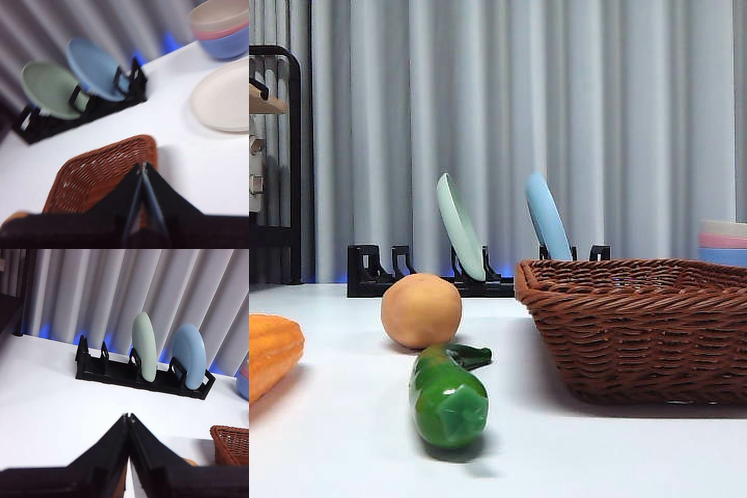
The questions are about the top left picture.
fingers to the basket at x=102, y=171 forward along the approach axis:
26.9 centimeters
fingertip-to-white plate at x=247, y=93 lateral offset:
right: 19.7 centimeters
side offset from the gripper to the basket at x=102, y=171:
left: 7.4 centimeters
forward fingertip travel left to the white plate at x=247, y=93:
32.8 centimeters
